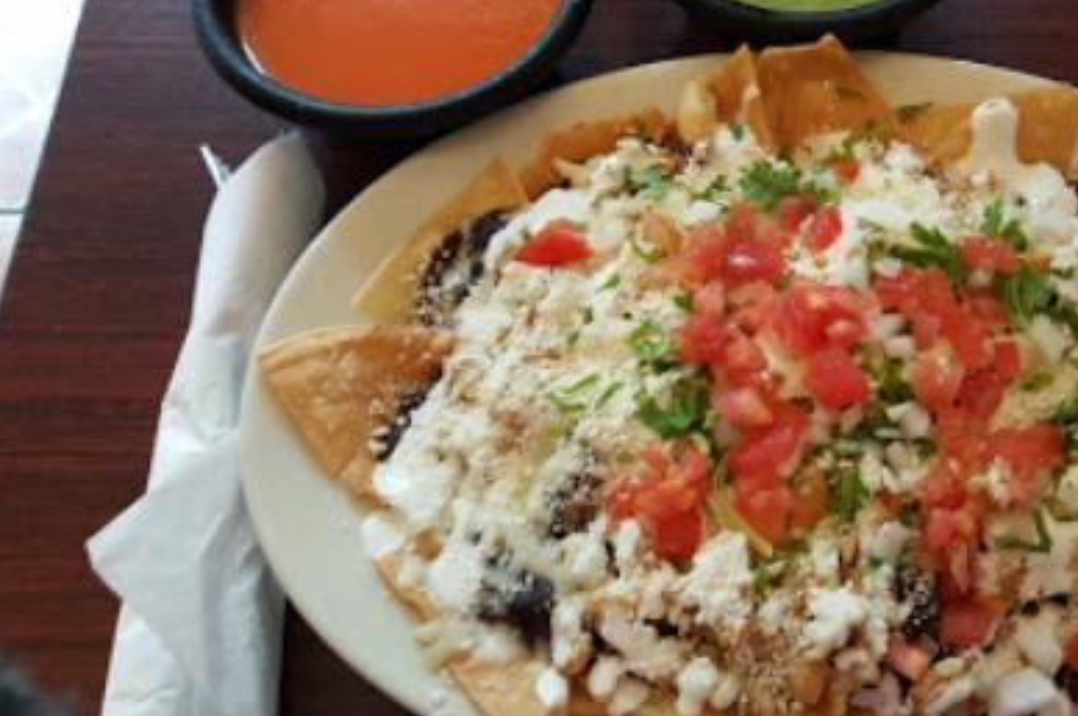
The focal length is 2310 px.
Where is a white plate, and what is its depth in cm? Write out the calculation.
Position in the image: (340, 270)
Endpoints: (265, 537), (907, 54)
Size in the image = √((907 − 265)² + (537 − 54)²) = 803 px
True size ≈ 21.5 cm
Depth = focal length × true size / size in the image = 2310 × 21.5 / 803 = 61.8 cm
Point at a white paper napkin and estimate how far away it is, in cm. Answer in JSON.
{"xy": [198, 484], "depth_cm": 61.8}
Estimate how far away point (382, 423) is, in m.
0.625
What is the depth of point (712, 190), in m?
0.644
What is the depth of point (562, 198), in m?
0.654
